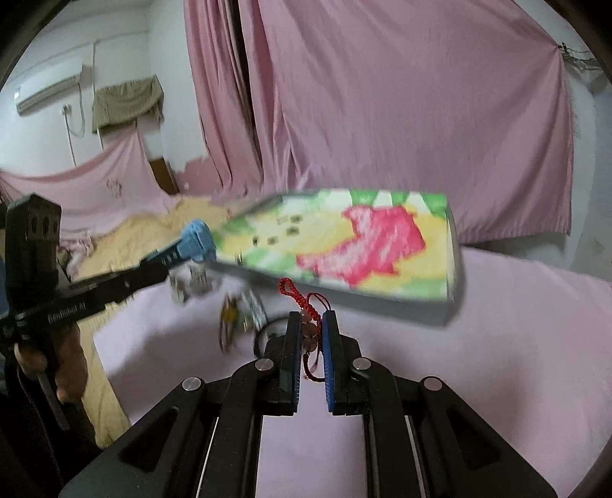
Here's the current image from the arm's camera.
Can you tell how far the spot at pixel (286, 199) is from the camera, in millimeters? Depth: 497 millimeters.
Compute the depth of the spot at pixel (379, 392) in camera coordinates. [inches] Roughly 2.4 inches.
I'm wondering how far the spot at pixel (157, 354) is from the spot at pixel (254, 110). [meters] Around 1.232 meters, point to point.
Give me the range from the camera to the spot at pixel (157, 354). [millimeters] Somewhere near 206 millimeters.
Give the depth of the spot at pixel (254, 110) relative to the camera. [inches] About 41.3 inches from the camera.
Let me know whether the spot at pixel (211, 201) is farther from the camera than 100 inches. No
